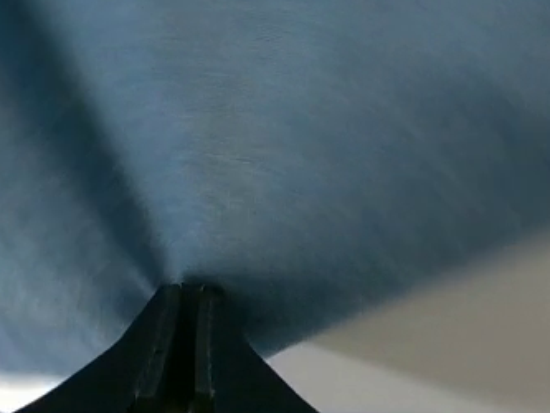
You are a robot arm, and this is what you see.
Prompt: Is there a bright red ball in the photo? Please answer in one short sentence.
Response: No, there is no bright red ball in the photo.

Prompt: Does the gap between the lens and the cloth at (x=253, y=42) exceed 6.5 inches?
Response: no

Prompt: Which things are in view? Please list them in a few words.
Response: Blue fabric, black gripper, pale surface

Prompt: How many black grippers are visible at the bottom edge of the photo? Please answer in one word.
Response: One

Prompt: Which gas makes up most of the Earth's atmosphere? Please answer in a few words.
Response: Nitrogen gas

